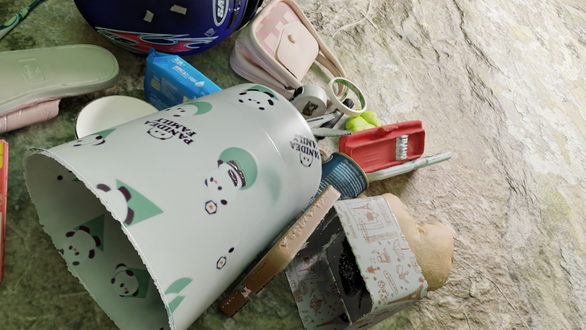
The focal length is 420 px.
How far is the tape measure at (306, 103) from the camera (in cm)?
75.7
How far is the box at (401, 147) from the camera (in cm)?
73.7
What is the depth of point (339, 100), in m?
0.787
